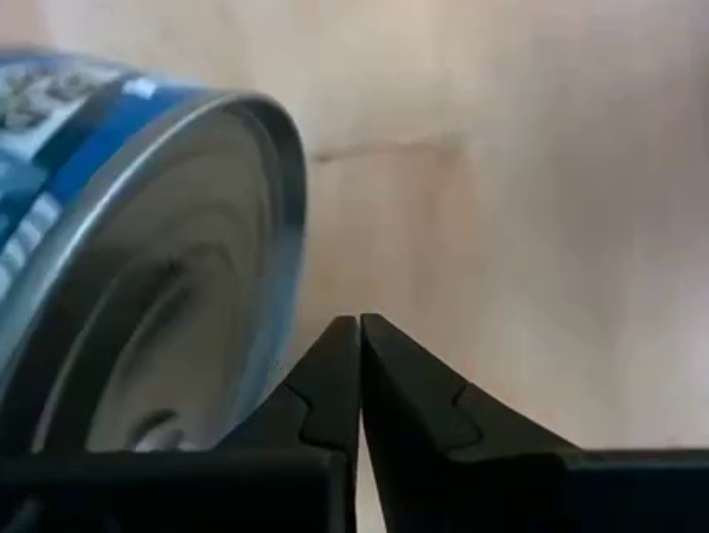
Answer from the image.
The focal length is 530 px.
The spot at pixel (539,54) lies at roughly 118 mm from the camera.
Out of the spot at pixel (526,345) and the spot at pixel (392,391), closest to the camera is the spot at pixel (392,391).
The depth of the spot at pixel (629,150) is 117 mm.
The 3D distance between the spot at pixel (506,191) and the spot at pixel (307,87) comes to 50 mm.
